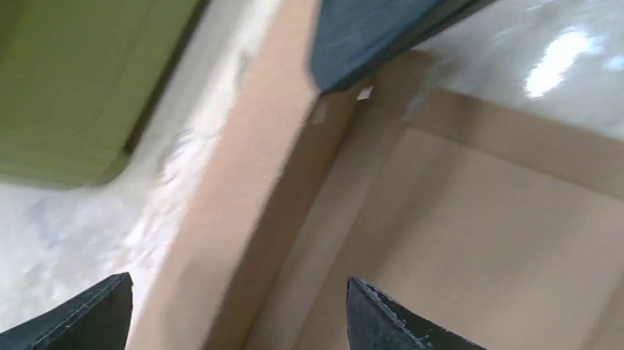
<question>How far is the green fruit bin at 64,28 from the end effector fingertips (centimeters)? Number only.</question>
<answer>20.5</answer>
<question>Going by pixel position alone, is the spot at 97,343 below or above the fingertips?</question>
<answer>below</answer>
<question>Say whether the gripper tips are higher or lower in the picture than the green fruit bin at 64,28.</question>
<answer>lower</answer>
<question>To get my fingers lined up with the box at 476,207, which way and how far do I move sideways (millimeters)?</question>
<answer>127 to the right</answer>
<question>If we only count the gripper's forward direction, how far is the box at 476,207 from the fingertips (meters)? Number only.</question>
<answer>0.084</answer>
